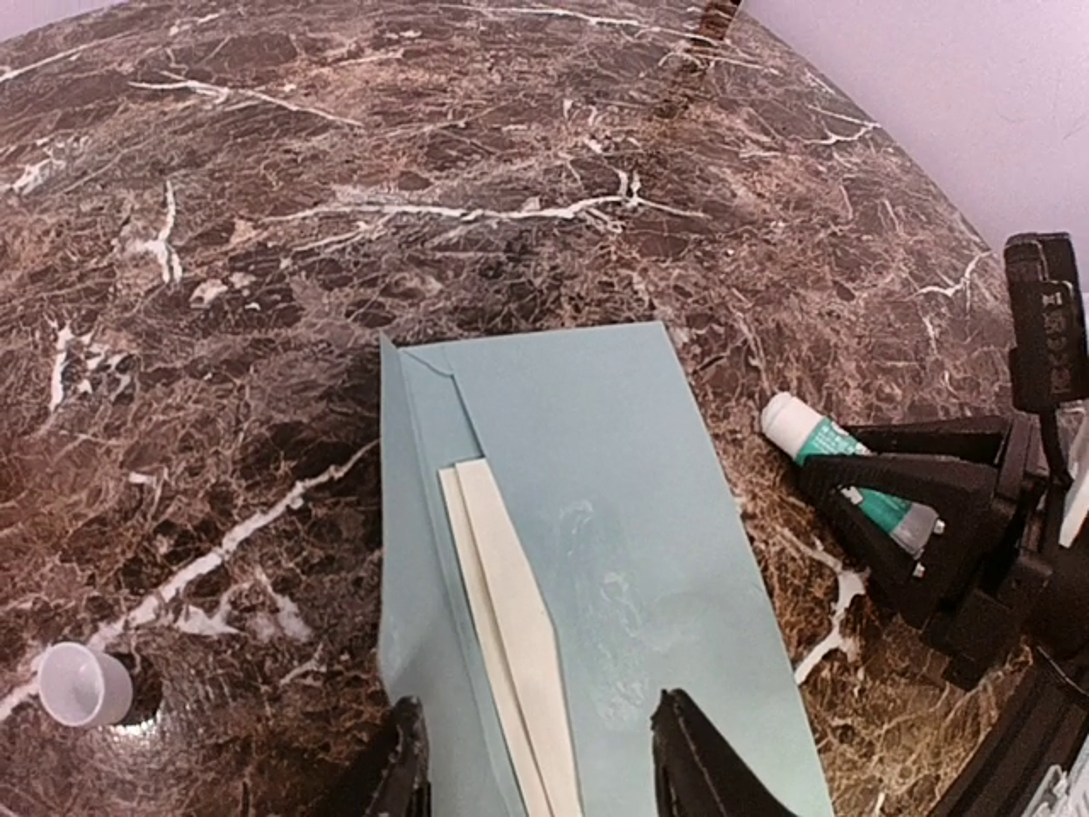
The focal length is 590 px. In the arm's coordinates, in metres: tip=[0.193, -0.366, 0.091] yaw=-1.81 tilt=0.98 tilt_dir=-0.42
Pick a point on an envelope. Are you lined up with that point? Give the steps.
Envelope: at (584, 421)
Going straight down, the gripper lands at: (476, 722)
Error right in the picture ≈ 0.038 m
Error up in the picture ≈ 0.106 m
Picture right, in the arm's axes = (cos(yaw), sin(yaw)) = (cos(-1.81), sin(-1.81)) = (-0.237, -0.972)
Picture up, in the arm's axes = (-sin(yaw), cos(yaw)) = (0.972, -0.237)
Move = error right × picture right + error up × picture up = 0.038 × (-0.237, -0.972) + 0.106 × (0.972, -0.237) = (0.094, -0.062) m
New position = tip + move = (0.193, -0.366) + (0.094, -0.062) = (0.287, -0.428) m
Length of the move = √(0.094² + (-0.062)²) = 0.113 m
Lined up (within 0.02 m)? 0.113 ≥ 0.02, so no
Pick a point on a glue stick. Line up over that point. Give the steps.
Glue stick: at (803, 433)
Going straight down, the gripper lands at: (476, 722)
Error right in the picture ≈ 0.126 m
Error up in the picture ≈ 0.101 m
Picture right, in the arm's axes = (cos(yaw), sin(yaw)) = (cos(-1.81), sin(-1.81)) = (-0.237, -0.972)
Picture up, in the arm's axes = (-sin(yaw), cos(yaw)) = (0.972, -0.237)
Move = error right × picture right + error up × picture up = 0.126 × (-0.237, -0.972) + 0.101 × (0.972, -0.237) = (0.068, -0.146) m
New position = tip + move = (0.193, -0.366) + (0.068, -0.146) = (0.261, -0.512) m
Length of the move = √(0.068² + (-0.146)²) = 0.161 m
Lined up already (within 0.02 m)? 0.161 ≥ 0.02, so no
